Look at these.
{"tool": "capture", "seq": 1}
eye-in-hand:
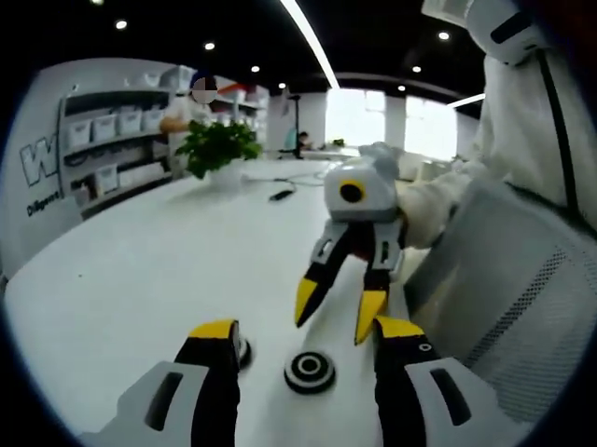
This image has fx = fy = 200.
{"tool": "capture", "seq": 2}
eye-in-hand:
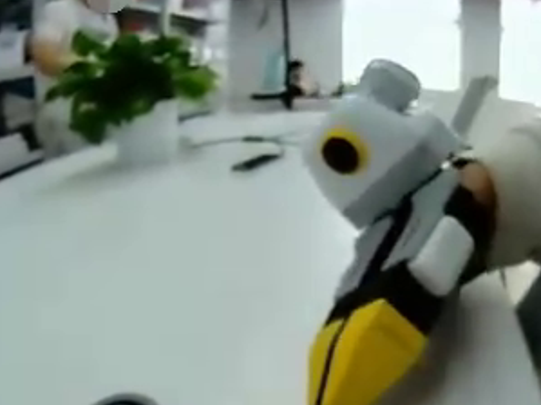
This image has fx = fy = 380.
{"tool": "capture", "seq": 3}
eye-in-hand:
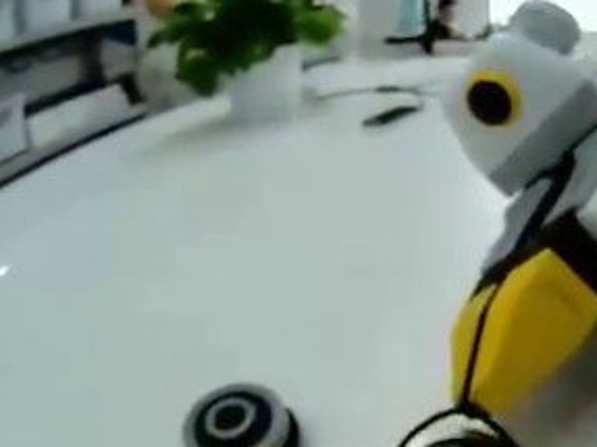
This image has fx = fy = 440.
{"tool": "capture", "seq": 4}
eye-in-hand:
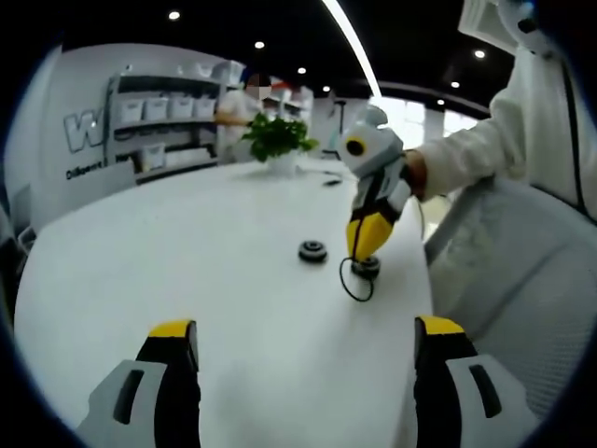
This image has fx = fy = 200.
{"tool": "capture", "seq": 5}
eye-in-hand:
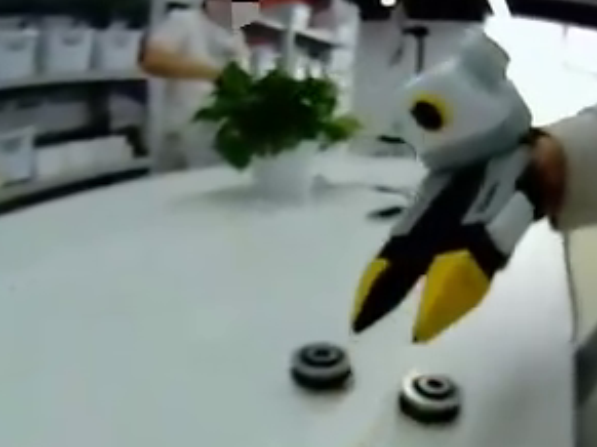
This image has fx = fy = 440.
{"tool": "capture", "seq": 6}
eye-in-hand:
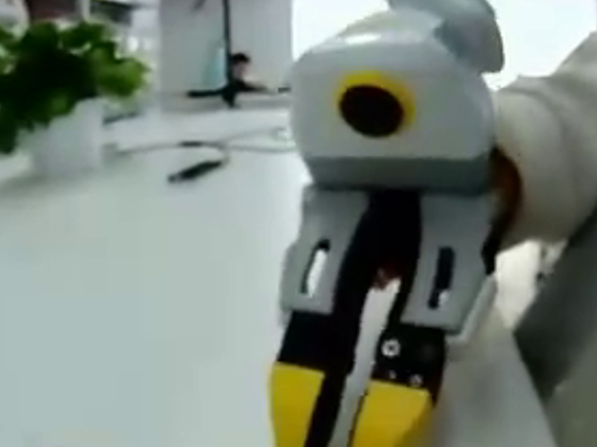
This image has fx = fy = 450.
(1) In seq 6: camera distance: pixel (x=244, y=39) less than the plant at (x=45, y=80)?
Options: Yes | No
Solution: No
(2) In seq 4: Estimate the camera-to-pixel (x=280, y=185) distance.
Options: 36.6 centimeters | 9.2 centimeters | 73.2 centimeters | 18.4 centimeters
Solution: 73.2 centimeters
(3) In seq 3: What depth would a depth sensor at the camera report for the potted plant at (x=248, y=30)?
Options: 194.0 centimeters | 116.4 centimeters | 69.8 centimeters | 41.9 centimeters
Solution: 69.8 centimeters
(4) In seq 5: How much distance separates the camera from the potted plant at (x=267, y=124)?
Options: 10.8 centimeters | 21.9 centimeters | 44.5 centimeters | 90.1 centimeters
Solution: 90.1 centimeters
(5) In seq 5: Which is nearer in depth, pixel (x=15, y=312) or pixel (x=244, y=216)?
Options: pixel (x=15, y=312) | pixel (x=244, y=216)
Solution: pixel (x=15, y=312)
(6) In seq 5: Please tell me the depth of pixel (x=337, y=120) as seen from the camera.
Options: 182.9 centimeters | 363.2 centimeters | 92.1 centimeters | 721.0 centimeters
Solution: 92.1 centimeters
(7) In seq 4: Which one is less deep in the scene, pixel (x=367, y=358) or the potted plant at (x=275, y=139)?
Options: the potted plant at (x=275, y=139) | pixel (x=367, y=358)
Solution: pixel (x=367, y=358)
